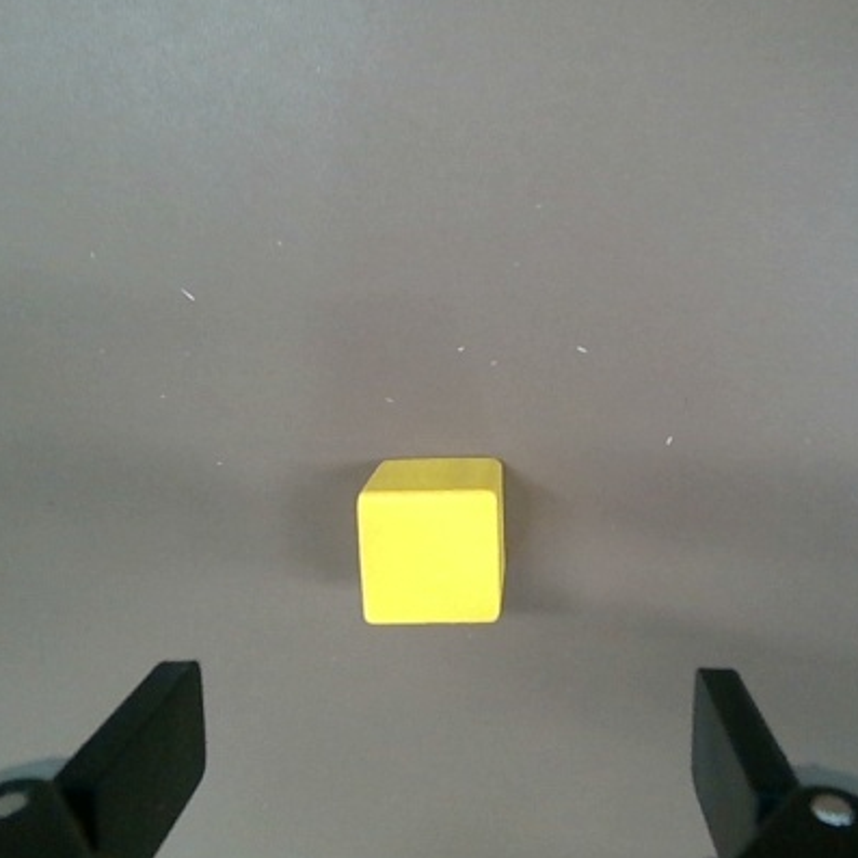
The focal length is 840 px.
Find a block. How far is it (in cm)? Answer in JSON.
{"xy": [431, 519], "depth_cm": 28.6}
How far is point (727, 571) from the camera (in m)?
0.345
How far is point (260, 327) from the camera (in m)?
0.333
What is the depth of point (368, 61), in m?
0.317
